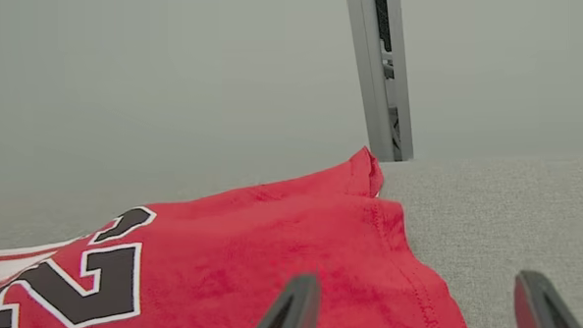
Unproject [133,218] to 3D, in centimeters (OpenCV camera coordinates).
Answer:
(-8.6, 3.2, 29.6)

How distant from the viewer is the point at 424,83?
0.680 meters

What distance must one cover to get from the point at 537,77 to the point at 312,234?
509mm

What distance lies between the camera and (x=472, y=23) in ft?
2.055

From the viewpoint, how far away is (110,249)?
265 millimetres

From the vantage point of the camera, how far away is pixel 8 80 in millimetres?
832

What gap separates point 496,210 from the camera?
30.9 cm

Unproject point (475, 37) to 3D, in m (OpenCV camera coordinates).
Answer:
(0.239, -0.168, 0.632)

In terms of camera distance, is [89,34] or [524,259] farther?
[89,34]

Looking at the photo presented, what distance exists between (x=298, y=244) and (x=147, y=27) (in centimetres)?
57.3

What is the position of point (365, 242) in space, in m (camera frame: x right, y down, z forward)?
(0.037, 0.040, 0.249)

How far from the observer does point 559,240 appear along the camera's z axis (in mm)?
263

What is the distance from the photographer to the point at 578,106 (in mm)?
613

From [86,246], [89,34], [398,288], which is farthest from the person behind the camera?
[89,34]

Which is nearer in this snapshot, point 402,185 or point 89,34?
point 402,185

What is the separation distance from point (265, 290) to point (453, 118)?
52.6 centimetres

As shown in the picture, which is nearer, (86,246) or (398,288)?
(398,288)

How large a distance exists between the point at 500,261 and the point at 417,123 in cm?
47.1

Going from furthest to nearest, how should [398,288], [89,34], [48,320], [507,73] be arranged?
[89,34]
[507,73]
[48,320]
[398,288]

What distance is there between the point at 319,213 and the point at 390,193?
0.368ft

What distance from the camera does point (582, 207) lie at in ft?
0.965

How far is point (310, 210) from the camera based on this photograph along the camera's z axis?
0.268 meters

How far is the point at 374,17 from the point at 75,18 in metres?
0.403
